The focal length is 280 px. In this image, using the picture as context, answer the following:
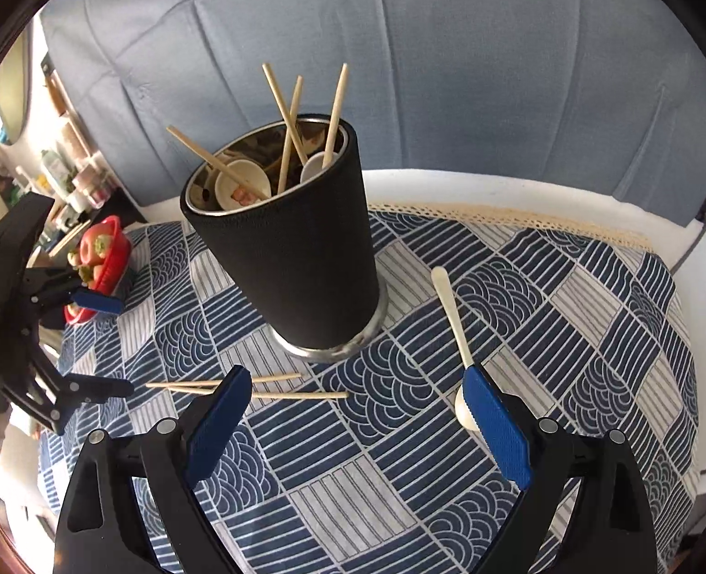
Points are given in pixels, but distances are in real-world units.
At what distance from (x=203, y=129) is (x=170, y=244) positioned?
184mm

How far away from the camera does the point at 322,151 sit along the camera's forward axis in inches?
6.65

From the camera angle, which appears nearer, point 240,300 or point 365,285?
point 365,285

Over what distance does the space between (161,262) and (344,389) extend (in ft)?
1.109

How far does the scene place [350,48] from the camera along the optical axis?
21.9cm

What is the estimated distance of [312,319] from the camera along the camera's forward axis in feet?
0.633

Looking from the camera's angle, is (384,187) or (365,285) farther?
(384,187)

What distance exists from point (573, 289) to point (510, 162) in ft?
0.592

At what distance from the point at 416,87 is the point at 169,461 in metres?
0.351

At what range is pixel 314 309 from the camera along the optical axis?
183 mm

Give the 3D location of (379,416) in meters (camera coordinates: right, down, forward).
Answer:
(0.021, 0.102, 0.206)

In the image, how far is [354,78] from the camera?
25.1 cm

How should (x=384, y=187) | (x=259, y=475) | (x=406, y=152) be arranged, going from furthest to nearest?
(x=384, y=187) → (x=406, y=152) → (x=259, y=475)

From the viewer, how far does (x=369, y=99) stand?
0.893 ft

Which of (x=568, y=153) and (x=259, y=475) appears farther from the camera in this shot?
(x=568, y=153)

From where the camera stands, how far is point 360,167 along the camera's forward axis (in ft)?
0.485

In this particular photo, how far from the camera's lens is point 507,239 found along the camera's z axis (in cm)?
27.7

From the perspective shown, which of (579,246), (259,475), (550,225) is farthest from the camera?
(550,225)

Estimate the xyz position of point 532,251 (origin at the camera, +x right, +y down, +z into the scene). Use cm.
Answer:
(19.5, -3.9, 26.2)

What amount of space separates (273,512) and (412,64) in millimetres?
441

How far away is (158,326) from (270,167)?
0.248 metres

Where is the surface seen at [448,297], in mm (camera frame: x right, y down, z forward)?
(88, 9, 250)

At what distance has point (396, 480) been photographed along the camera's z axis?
0.174m
